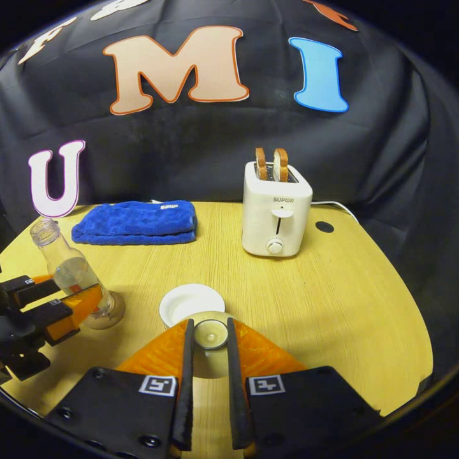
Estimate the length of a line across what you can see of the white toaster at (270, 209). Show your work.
Real size ~ 12.2 cm
Edges: (243, 208), (308, 211)
Size in pixels = sqrt((308 - 243)**2 + (211 - 208)**2) = 65 px
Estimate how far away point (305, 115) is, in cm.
43.3
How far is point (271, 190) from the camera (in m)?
0.340
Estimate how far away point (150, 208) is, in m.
0.601
